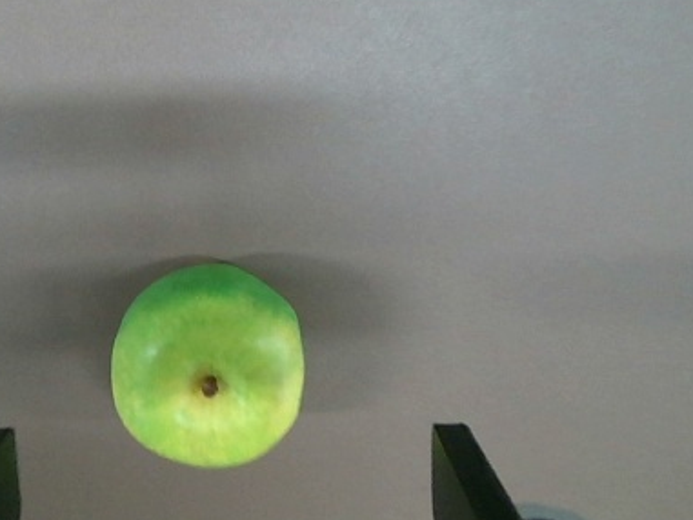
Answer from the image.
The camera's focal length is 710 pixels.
So how far away from us is the apple in this picture?
(A) 6.0 cm
(B) 56.2 cm
(C) 26.6 cm
(D) 12.6 cm
Answer:
(C) 26.6 cm
The apple: how wide?
(A) 3.8 cm
(B) 7.5 cm
(C) 1.9 cm
Answer:
(B) 7.5 cm
